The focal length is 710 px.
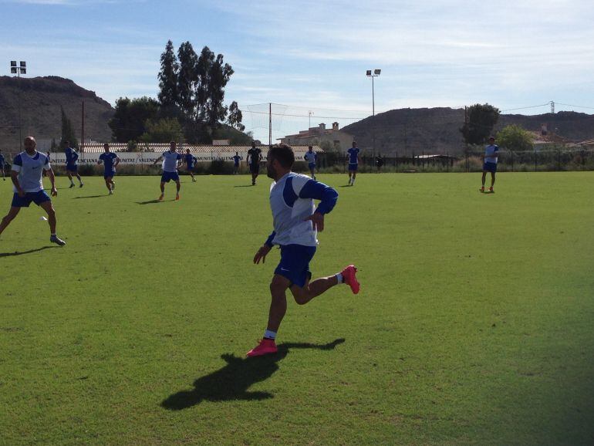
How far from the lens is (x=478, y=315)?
720 cm

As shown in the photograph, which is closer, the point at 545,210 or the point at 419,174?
the point at 545,210

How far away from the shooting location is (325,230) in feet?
48.8

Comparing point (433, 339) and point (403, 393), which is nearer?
point (403, 393)

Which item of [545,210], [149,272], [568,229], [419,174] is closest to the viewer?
[149,272]

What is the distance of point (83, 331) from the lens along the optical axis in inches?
265

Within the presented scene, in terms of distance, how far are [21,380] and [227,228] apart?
10.4 m

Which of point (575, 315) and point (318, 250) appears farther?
point (318, 250)

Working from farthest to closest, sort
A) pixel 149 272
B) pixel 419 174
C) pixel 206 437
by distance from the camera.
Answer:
pixel 419 174 > pixel 149 272 > pixel 206 437

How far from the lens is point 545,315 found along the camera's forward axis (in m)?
7.17

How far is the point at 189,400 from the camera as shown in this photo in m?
4.89

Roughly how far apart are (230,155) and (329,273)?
61150 millimetres

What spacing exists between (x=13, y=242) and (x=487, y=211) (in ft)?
39.8

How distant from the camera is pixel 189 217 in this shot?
18.2 meters

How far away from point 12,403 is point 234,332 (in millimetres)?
2331

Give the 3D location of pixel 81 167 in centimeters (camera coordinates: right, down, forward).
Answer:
(-1641, -420, 5400)

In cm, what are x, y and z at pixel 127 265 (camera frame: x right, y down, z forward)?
(-256, 64, 1072)

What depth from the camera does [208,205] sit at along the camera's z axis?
2225 centimetres

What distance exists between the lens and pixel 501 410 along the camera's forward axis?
4633 millimetres

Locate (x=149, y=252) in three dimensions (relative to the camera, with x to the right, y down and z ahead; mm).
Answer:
(-2499, 502, 12000)

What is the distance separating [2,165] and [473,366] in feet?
149

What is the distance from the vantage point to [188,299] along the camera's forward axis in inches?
321

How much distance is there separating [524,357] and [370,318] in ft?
5.93
